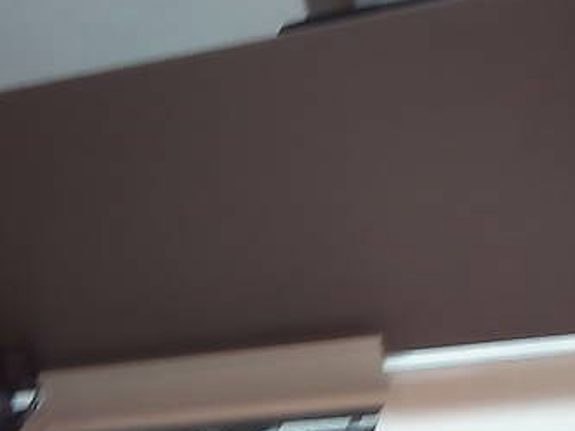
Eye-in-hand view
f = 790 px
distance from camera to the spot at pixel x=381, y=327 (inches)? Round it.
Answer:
I'd say 30 in.
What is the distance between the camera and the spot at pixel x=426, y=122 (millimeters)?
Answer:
The depth is 709 mm.
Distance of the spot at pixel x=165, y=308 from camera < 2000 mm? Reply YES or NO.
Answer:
YES.
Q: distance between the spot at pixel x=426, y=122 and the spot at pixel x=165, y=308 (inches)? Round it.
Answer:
approx 13 in
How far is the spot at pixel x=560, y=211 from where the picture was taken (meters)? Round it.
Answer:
Its depth is about 0.70 m.
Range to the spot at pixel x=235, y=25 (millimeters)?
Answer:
I'd estimate 2447 mm.
